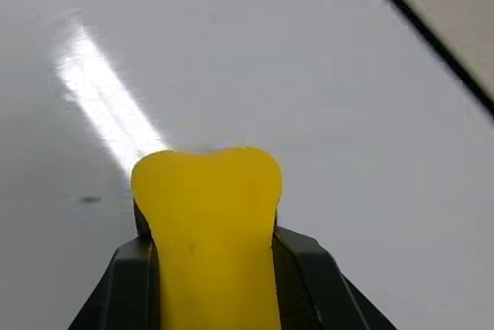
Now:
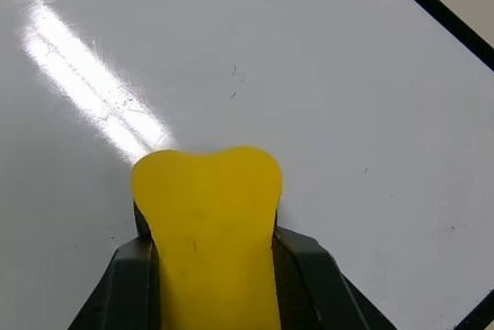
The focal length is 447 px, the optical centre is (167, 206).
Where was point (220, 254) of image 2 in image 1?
moved
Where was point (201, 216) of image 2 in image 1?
moved
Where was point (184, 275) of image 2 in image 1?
moved
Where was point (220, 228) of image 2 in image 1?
moved
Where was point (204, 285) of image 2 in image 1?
moved
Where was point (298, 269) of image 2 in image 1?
on the gripper
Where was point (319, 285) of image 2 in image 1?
on the gripper
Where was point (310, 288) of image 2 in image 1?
on the gripper
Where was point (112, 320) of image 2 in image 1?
on the gripper
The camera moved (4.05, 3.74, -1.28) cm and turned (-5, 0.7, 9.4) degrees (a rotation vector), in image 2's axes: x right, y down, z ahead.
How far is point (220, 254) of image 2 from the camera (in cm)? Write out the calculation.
Same point in image 1: it moved, so can't triangulate
Depth by eye ≈ 9.3 cm
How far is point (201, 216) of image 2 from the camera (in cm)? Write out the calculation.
Same point in image 1: it moved, so can't triangulate
Depth by eye ≈ 9.7 cm
